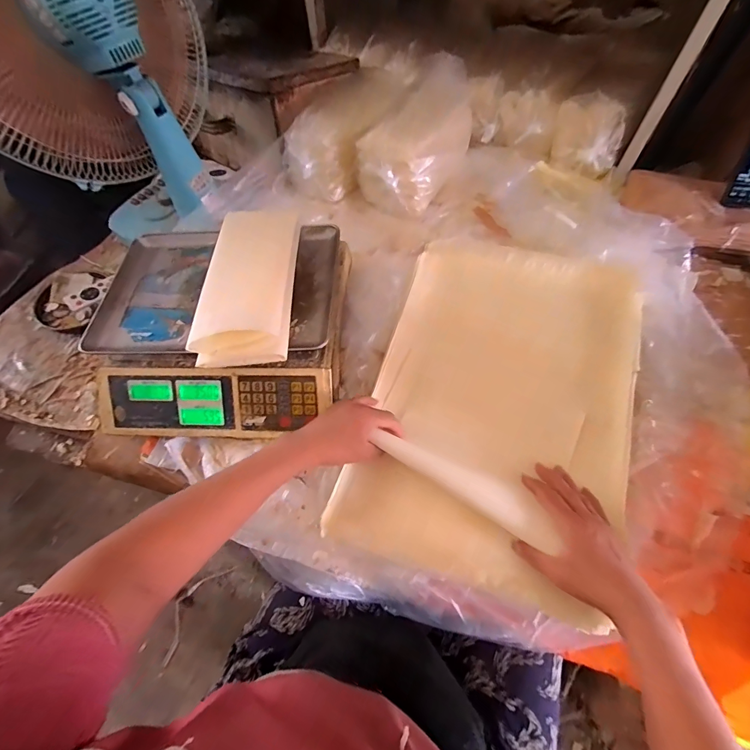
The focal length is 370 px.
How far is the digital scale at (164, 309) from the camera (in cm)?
55.0
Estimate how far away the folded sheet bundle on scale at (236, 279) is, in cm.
49.0
